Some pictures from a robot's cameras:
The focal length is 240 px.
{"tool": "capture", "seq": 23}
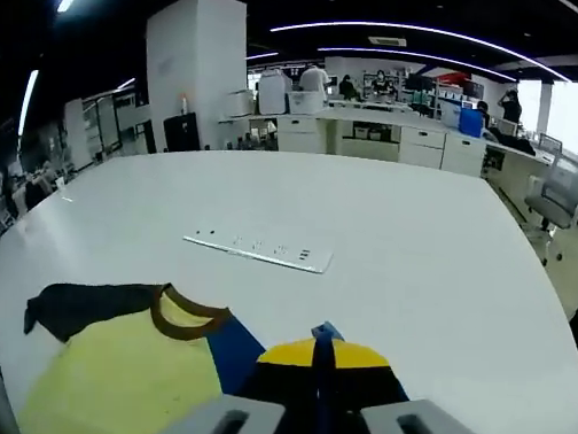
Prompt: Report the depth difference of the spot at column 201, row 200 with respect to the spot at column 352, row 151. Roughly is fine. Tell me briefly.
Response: -3.21 m, approximately.

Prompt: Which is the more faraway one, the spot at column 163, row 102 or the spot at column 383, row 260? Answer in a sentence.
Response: The spot at column 163, row 102 is more distant.

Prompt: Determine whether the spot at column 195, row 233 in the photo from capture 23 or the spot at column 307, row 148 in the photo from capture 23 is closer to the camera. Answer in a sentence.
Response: That's the spot at column 195, row 233 in the photo from capture 23.

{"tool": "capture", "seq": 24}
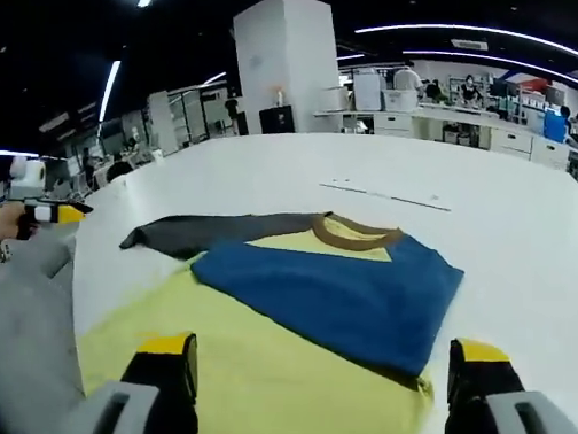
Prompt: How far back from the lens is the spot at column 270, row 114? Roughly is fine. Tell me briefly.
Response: 2.68 m, roughly.

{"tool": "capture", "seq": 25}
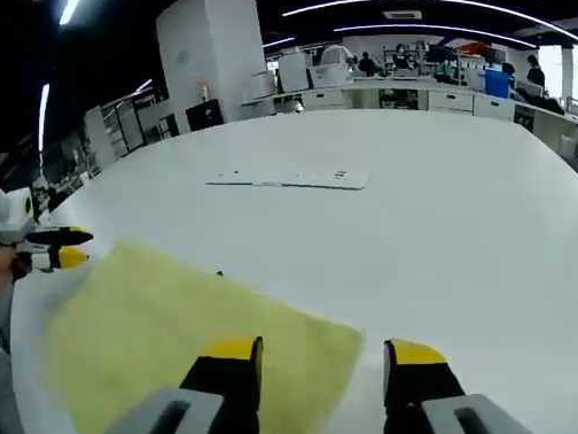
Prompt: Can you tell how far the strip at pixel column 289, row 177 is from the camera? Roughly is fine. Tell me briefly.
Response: Looks like 0.37 m.

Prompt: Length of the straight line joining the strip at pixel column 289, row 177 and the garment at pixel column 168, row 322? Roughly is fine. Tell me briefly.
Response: 0.26 m or so.

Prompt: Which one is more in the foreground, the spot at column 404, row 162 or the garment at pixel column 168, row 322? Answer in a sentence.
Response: The nearer one is the garment at pixel column 168, row 322.

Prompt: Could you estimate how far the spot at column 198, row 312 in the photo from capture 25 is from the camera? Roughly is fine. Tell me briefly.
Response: Roughly 0.18 m.

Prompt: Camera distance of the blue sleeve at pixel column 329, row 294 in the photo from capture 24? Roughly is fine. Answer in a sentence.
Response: The depth is 0.24 m.

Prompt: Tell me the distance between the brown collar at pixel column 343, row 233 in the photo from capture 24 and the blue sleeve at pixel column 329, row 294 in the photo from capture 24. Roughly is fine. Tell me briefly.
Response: Just about 0.12 m.

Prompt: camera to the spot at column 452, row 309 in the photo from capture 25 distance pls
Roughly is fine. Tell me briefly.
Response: Close to 0.13 m.

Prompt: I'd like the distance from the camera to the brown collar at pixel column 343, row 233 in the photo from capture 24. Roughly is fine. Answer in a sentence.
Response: I'd say 0.33 m.

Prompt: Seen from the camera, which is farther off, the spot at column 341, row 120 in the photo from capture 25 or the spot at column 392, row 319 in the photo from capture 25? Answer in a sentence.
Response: The spot at column 341, row 120 in the photo from capture 25 is the farther one.

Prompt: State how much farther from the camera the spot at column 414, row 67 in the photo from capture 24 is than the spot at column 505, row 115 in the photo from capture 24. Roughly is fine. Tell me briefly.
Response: Roughly 1.98 m farther from the camera.

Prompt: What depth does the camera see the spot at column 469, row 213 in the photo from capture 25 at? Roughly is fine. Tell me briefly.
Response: 0.21 m, roughly.

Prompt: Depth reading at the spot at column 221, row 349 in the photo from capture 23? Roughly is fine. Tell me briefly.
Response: 0.24 m or so.

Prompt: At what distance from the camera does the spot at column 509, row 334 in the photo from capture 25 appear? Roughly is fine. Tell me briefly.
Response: 0.10 m, roughly.

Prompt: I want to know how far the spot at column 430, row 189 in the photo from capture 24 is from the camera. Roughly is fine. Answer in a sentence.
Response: Its depth is about 0.43 m.

